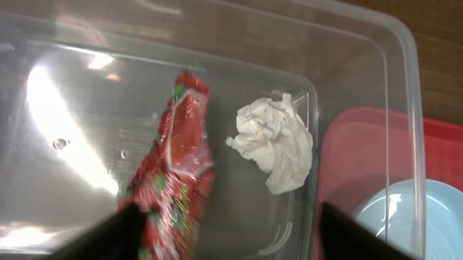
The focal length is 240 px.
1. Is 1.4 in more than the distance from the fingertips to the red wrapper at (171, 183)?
nope
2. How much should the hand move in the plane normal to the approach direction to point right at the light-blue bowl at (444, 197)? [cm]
It's 21.2 cm right and 8.9 cm down.
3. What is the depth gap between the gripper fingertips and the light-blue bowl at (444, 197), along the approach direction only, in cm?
I'd say 10.8 cm.
